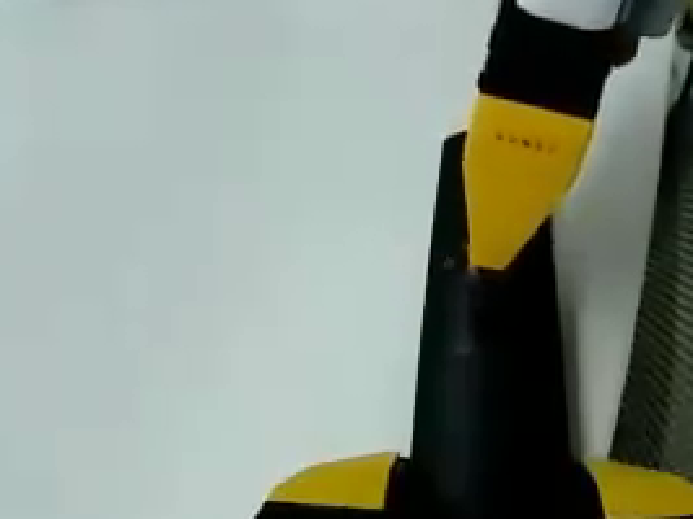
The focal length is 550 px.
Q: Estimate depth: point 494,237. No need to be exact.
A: 5 inches
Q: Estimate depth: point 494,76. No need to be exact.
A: 5 inches
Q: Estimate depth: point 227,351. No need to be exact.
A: 7 inches
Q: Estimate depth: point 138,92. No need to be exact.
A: 12 inches
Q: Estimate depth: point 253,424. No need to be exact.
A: 6 inches
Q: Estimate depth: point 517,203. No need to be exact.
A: 5 inches
